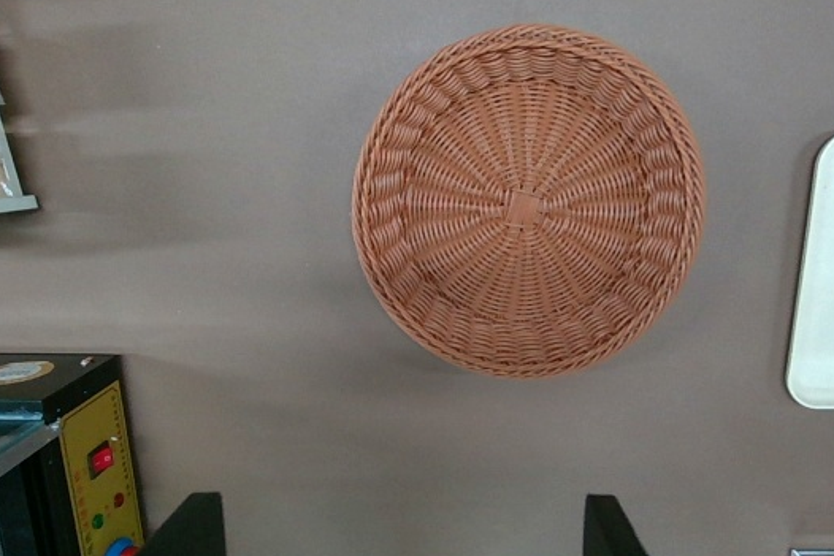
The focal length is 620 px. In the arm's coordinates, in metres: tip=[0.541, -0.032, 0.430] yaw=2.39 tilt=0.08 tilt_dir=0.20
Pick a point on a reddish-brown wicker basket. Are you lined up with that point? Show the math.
Reddish-brown wicker basket: at (530, 203)
Spot straight below the gripper: (458, 262)
Error right in the picture ≈ 0.065 m
Error up in the picture ≈ 0.054 m
Picture right, in the arm's axes = (cos(yaw), sin(yaw)) = (cos(2.39), sin(2.39)) = (-0.731, 0.683)
Picture up, in the arm's axes = (-sin(yaw), cos(yaw)) = (-0.683, -0.731)
Move = error right * picture right + error up * picture up = 0.065 * (-0.731, 0.683) + 0.054 * (-0.683, -0.731) = (-0.084, 0.005) m
New position = tip + move = (0.541, -0.032) + (-0.084, 0.005) = (0.457, -0.027) m
Distance to move = sqrt((-0.084)^2 + 0.005^2) = 0.084 m
Lined up (within 0.02 m)? 0.084 >= 0.02, so no
